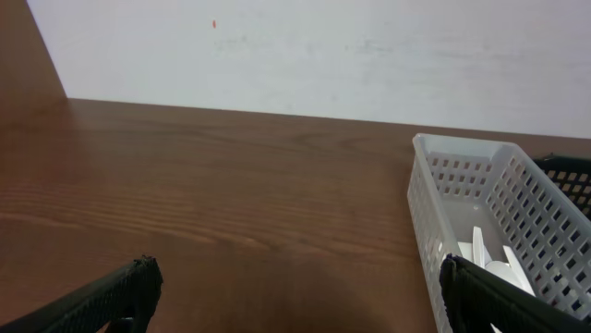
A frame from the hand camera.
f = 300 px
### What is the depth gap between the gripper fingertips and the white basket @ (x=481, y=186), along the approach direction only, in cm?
27.2

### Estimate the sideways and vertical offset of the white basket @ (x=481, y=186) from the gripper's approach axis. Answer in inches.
right: 9.6, down: 4.9

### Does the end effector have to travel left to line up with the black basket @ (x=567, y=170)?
No

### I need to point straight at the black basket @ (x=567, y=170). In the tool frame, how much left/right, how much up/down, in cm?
right: 31.9, down: 8.6

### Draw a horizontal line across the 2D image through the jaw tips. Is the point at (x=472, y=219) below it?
No

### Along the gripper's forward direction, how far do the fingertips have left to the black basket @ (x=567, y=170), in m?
0.243

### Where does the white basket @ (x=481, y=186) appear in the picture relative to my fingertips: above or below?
Above

